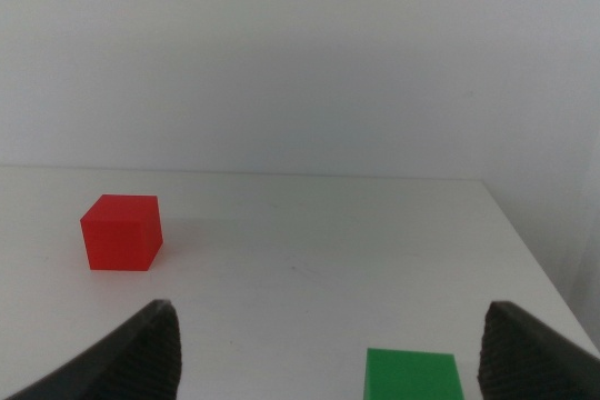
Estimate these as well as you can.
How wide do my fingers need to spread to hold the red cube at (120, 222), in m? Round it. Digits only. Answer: 0.07
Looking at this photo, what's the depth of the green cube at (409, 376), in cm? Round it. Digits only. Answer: 28
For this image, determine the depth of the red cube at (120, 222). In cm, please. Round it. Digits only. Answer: 44
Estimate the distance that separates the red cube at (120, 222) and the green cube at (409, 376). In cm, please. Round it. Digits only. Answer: 28
